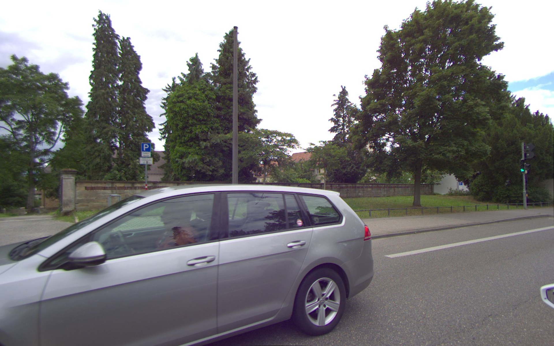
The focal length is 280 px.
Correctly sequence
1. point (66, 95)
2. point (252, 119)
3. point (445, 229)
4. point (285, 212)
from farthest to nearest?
1. point (66, 95)
2. point (252, 119)
3. point (445, 229)
4. point (285, 212)

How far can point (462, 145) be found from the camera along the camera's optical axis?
14.7 meters

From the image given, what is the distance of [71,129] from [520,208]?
46.8m

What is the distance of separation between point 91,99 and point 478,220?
113 feet

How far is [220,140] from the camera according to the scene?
1741cm

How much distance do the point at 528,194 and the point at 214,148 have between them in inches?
949

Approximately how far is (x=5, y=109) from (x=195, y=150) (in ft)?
85.5

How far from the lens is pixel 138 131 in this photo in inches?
1252

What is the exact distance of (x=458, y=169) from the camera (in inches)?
625

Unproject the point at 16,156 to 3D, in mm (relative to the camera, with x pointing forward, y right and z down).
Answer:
(30458, -28108, -1895)

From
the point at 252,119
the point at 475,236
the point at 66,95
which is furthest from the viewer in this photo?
the point at 66,95

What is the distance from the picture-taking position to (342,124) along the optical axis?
26652mm

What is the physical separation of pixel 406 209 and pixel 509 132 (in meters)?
12.8

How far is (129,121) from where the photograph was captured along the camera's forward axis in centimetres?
3095

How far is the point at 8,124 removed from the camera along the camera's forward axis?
31829mm

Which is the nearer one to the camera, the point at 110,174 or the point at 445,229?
the point at 445,229

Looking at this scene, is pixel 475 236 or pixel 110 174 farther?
pixel 110 174

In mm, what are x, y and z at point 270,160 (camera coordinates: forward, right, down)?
(17899, -526, -909)

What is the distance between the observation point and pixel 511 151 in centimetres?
2185

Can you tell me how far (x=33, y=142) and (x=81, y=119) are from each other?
17.7 ft

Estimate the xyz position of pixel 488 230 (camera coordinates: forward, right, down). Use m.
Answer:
(9.62, 7.11, 1.80)

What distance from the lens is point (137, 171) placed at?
102 ft

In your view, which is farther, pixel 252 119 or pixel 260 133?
pixel 252 119
